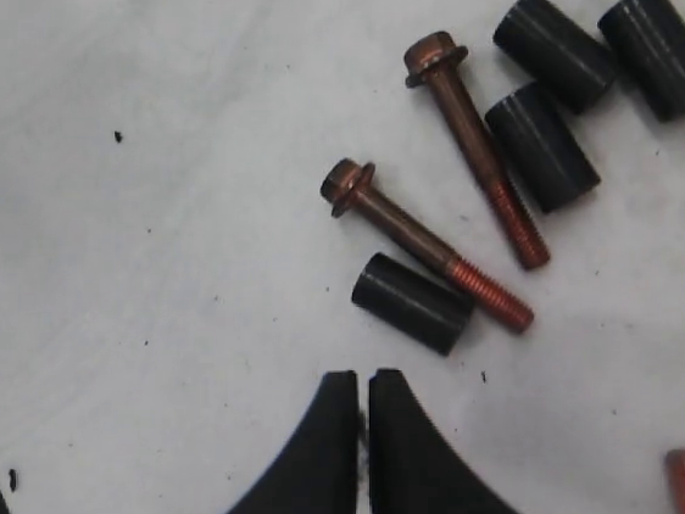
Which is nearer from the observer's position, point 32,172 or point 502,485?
point 502,485

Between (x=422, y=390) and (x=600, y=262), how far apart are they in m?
0.066

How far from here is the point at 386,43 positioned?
184mm

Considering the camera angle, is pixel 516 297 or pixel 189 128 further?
pixel 189 128

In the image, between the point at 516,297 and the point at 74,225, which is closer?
the point at 516,297

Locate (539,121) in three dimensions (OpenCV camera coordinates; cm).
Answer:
(5.3, -3.7, 15.8)

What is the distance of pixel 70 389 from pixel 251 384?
7.2cm

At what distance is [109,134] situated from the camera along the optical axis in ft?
0.702

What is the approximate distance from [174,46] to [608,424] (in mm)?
183

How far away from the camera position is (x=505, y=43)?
165 mm

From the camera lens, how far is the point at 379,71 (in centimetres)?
18.5

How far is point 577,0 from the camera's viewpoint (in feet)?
0.549

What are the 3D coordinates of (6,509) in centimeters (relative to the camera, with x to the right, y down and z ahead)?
(-12.9, 9.7, 24.2)

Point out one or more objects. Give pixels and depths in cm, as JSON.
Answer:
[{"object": "sleeve", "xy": [411, 303], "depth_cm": 17.2}, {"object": "bolt", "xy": [423, 245], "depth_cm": 17.6}]

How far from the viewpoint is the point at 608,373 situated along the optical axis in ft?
0.569

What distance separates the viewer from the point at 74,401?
0.227 metres

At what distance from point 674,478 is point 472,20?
0.469 ft

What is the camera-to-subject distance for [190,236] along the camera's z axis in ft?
0.683
